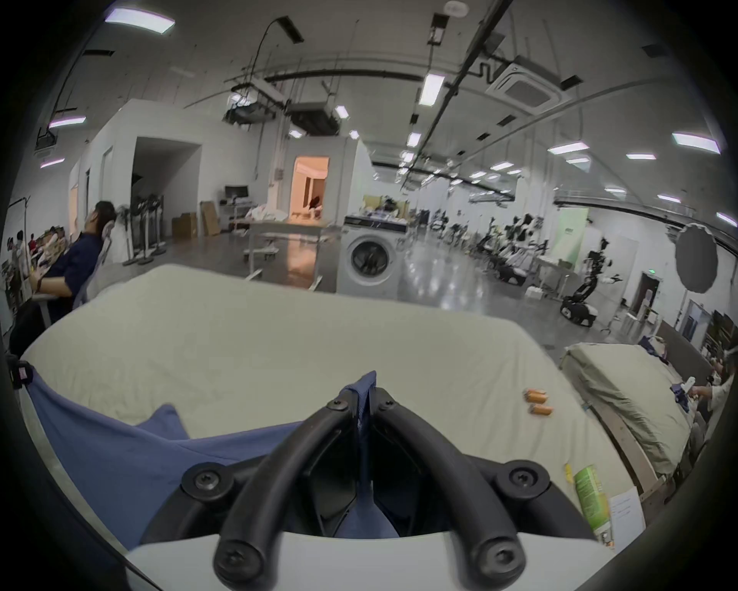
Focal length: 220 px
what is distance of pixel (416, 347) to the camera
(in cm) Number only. 64.5
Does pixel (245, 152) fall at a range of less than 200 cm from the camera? no
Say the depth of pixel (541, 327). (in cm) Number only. 227.3
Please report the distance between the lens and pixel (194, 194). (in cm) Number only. 383.0
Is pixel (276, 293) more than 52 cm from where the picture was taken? yes
